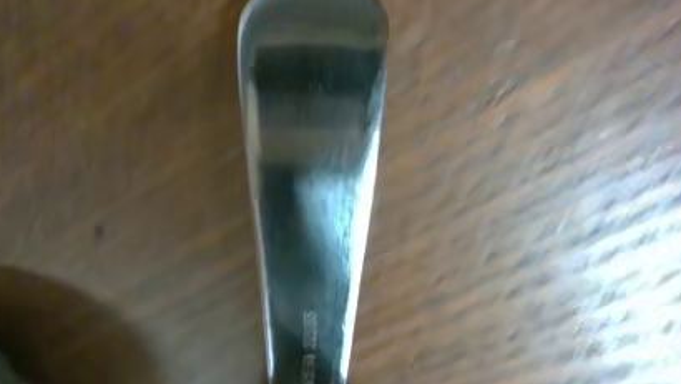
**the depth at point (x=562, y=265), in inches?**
3.3

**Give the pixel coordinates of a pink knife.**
not in this picture

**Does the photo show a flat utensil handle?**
yes

